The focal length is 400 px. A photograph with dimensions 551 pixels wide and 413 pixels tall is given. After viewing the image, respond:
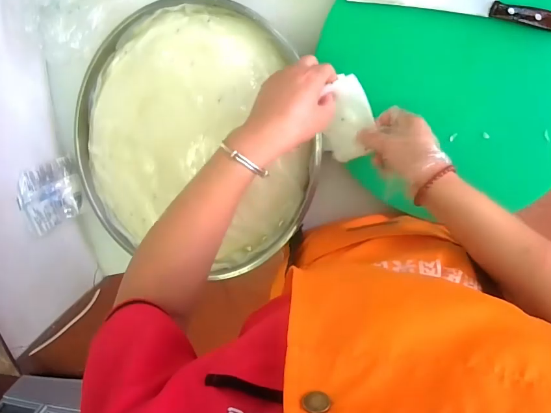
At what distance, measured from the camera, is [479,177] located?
50.5 cm

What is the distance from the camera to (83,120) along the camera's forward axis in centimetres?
61.4

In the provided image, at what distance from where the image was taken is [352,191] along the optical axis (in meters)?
0.585

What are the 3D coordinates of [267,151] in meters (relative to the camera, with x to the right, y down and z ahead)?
(-0.009, -0.056, 0.410)

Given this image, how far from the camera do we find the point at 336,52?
1.633ft

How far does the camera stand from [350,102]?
46.9 centimetres

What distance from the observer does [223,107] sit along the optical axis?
1.807ft

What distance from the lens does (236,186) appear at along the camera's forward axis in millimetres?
409

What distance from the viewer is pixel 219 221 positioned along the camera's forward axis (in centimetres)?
40.5

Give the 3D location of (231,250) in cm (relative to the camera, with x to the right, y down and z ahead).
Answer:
(-6.9, 6.6, 60.7)

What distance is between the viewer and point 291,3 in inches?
21.01
